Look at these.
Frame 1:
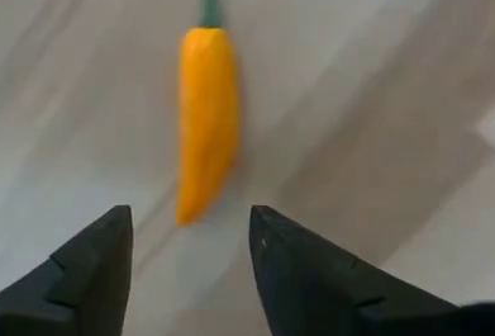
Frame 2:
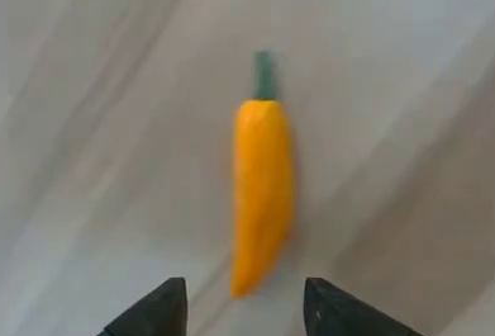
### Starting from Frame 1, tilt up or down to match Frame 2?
up

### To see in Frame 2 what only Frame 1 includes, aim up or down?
down

